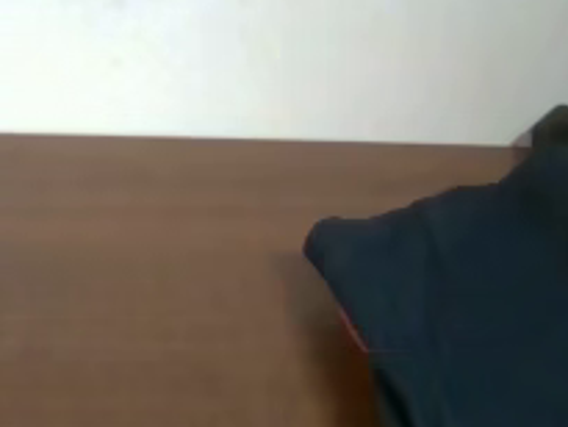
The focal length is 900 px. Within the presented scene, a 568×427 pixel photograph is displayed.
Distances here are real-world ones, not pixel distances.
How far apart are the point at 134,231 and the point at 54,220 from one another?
0.159ft

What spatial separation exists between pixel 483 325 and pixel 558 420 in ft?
0.189

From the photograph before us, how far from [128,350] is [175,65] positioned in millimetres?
253

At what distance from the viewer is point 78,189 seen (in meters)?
0.556

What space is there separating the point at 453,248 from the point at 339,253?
58 millimetres

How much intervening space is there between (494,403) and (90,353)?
182 mm

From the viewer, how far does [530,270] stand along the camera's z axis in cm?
42.0

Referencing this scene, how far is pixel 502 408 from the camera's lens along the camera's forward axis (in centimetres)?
34.3

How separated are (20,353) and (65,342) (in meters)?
0.020

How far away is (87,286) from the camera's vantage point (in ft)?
1.515

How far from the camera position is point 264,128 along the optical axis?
63.1 cm

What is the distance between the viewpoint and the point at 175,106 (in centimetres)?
62.2

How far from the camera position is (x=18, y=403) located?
1.253 ft

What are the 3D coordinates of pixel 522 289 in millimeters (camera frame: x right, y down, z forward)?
(110, 35, 405)

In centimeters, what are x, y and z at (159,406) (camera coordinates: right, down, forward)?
(-5.1, 8.1, 38.1)

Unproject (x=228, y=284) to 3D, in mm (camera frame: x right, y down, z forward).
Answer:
(-27, 37, 467)

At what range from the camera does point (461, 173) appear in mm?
592

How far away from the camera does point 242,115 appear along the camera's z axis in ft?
2.055
